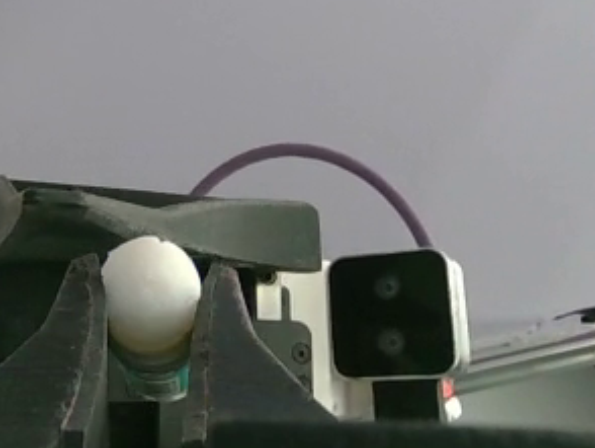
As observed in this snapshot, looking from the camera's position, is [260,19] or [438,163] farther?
[438,163]

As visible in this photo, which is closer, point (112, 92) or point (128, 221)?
point (128, 221)

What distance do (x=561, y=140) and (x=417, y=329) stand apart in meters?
0.65

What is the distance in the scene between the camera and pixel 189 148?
78.4cm

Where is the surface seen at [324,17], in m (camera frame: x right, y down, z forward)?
(0.025, -0.197, 0.757)

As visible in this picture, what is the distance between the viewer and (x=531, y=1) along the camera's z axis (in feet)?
2.59

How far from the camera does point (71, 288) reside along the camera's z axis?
12.2 cm

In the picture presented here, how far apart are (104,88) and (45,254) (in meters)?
0.58

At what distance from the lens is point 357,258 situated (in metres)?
0.28

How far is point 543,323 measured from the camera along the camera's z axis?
3.149 ft

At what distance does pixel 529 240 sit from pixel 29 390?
34.28 inches

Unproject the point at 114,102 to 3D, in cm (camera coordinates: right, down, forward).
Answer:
(-17.7, -11.7, 74.9)

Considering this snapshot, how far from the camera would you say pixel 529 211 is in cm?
89.3

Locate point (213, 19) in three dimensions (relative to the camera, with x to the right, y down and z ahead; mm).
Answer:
(-79, -193, 736)

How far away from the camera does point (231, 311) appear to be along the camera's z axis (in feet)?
0.38

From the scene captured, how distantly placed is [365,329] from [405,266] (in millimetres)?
25

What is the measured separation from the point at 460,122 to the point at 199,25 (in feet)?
0.94

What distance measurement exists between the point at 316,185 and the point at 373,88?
0.12 m

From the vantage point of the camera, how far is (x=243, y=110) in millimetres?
780

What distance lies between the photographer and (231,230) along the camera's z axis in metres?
0.22

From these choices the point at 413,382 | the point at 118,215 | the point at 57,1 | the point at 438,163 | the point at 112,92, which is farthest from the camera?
the point at 438,163

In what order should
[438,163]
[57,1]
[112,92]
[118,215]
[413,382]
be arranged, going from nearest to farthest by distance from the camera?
[118,215]
[413,382]
[57,1]
[112,92]
[438,163]
